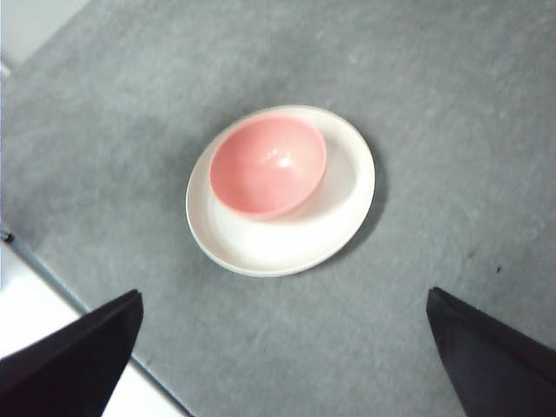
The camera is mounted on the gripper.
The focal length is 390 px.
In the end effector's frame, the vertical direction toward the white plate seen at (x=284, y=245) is down.
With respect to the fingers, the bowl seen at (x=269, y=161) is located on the left.
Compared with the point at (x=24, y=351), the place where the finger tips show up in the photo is higher.
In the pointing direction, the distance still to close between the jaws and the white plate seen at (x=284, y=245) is 249 mm.
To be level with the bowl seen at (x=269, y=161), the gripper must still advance 318 mm.
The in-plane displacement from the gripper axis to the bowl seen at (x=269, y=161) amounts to 17 mm to the left and 37 mm down.
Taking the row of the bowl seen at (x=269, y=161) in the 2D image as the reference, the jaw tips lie below it.
